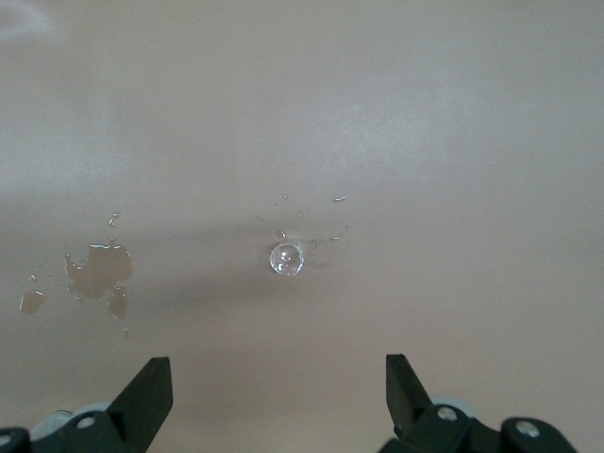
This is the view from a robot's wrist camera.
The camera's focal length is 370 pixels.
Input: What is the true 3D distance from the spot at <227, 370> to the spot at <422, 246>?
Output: Approximately 40.7cm.
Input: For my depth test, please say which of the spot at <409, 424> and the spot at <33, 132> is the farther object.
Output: The spot at <33, 132>.
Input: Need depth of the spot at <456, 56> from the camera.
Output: Approximately 57.1cm.
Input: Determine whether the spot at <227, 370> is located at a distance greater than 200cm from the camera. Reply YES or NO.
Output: NO.
